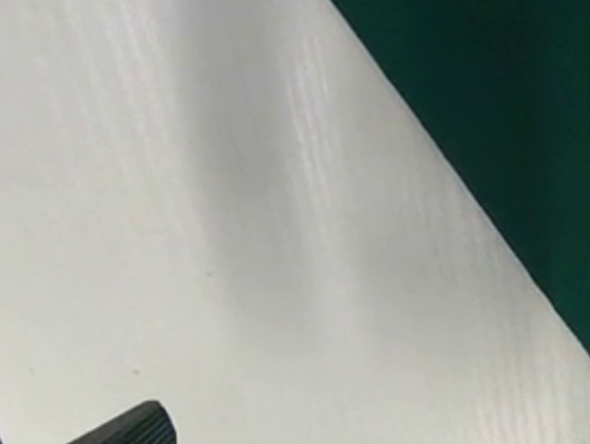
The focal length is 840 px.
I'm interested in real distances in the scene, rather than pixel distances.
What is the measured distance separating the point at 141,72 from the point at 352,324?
7.4 cm

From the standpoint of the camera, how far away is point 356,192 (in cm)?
18.7

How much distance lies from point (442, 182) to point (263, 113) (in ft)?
0.133

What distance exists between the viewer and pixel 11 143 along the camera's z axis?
0.673 feet

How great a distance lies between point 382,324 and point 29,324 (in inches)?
3.75

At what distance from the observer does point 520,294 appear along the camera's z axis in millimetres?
187

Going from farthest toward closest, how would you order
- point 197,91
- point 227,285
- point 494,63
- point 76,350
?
1. point 76,350
2. point 227,285
3. point 197,91
4. point 494,63

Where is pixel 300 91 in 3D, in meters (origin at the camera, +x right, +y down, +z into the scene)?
(0.002, -0.027, 0.180)

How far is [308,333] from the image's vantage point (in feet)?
0.683

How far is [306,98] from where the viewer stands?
0.180 meters

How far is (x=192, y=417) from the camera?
232 millimetres

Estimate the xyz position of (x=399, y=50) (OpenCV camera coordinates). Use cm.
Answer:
(2.1, -3.4, 17.0)

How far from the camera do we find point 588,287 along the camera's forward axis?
18.1 centimetres

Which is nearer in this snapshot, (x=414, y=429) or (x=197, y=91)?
(x=197, y=91)

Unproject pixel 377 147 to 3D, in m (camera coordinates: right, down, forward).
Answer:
(0.018, -0.016, 0.181)

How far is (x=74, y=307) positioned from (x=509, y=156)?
0.388 feet

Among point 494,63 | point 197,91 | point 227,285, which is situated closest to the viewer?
point 494,63

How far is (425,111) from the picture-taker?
0.174m

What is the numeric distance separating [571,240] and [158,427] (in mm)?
95

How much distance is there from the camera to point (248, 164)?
19.1 centimetres

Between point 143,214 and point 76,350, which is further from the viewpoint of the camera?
point 76,350

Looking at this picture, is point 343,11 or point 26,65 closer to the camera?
point 343,11

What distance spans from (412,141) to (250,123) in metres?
0.035
